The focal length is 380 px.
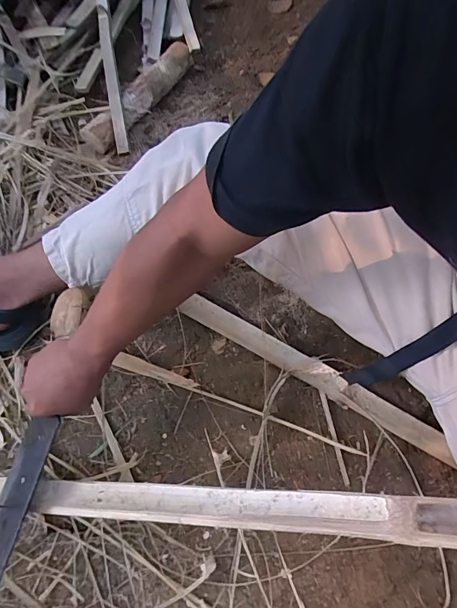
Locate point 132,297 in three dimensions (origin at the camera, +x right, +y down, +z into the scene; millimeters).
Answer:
(-95, -6, 379)

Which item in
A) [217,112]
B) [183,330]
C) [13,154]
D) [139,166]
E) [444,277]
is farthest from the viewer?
[217,112]

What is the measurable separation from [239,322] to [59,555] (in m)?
0.434

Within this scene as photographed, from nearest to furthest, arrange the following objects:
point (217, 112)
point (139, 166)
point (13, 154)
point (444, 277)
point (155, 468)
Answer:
point (444, 277), point (139, 166), point (155, 468), point (13, 154), point (217, 112)

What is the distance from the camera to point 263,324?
0.667m

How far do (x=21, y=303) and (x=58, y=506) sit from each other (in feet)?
0.984

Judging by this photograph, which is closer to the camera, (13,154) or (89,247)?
(89,247)

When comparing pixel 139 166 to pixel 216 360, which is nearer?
pixel 139 166

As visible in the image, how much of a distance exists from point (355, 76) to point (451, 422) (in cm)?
38.1

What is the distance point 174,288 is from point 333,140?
0.677 ft

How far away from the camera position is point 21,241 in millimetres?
713

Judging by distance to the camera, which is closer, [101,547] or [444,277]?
[444,277]

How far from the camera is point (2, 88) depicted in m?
0.815

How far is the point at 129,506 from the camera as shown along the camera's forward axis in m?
0.451

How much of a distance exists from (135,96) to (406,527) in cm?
85.7

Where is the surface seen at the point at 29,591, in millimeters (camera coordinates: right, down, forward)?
(-276, 398, 532)

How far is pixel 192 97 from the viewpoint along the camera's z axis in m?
0.871

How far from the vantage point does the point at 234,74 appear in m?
0.913

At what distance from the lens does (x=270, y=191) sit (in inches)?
10.15

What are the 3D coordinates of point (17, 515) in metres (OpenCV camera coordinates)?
(-0.253, 0.254, 0.461)

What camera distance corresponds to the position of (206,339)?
0.663 metres

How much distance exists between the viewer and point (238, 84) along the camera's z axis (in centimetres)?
89.7

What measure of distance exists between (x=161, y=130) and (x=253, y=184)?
0.674 meters
